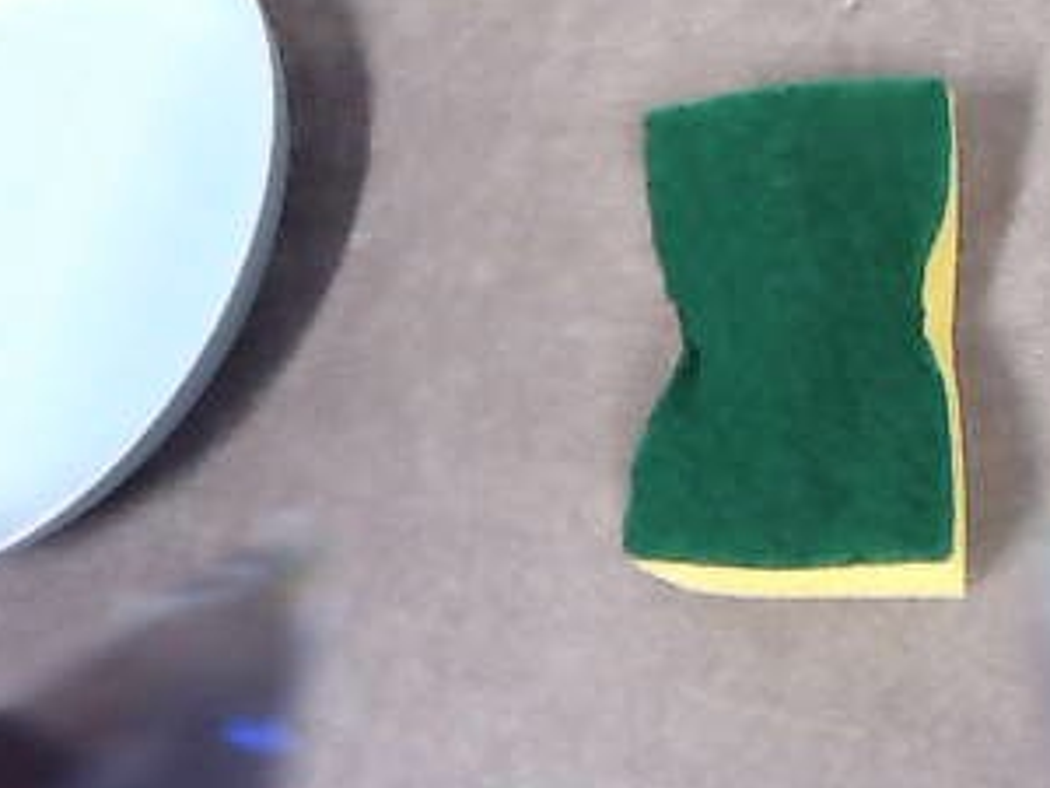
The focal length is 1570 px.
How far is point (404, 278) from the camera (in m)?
0.391
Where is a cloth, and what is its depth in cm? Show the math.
Position in the image: (803, 327)
Edge pixels: (798, 82), (798, 597)
Apparent span = 597 - 82 = 515 px
Real span ≈ 10.3 cm
Distance = focal length · real span / apparent span = 1570 · 10.3 / 515 = 31.4 cm
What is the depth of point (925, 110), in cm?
31.6
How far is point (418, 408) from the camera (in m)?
0.377
